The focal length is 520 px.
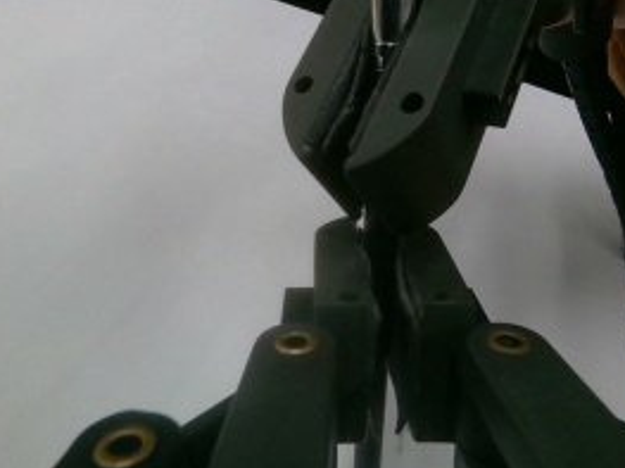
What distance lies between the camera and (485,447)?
7.1 cm

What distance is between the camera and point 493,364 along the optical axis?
6.5 cm

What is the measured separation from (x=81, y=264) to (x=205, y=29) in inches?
10.79

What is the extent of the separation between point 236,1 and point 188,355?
1.295ft

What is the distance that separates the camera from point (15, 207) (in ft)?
0.780

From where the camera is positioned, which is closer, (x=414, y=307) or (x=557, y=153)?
(x=414, y=307)

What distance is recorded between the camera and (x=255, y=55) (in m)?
0.406

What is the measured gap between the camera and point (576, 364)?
23.2 cm

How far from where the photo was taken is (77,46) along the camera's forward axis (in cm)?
36.2

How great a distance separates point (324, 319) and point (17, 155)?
247 mm

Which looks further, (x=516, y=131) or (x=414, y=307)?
(x=516, y=131)

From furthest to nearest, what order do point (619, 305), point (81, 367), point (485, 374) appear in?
point (619, 305), point (81, 367), point (485, 374)

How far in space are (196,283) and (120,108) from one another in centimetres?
14.8

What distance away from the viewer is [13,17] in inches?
14.78

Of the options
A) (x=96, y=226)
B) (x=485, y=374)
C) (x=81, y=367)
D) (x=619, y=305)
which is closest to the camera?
(x=485, y=374)

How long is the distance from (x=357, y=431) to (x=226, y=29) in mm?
414

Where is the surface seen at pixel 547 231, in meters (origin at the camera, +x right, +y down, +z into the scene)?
(0.141, -0.001, 0.305)

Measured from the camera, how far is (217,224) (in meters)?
0.256

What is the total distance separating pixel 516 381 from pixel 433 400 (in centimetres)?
2.0

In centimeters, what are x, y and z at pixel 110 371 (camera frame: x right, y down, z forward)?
(-7.3, 5.0, 18.7)

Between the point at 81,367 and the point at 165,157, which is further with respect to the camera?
the point at 165,157

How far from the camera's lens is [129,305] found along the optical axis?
21.0 centimetres

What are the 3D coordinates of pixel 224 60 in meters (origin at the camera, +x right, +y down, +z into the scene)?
(-0.067, -0.131, 0.390)
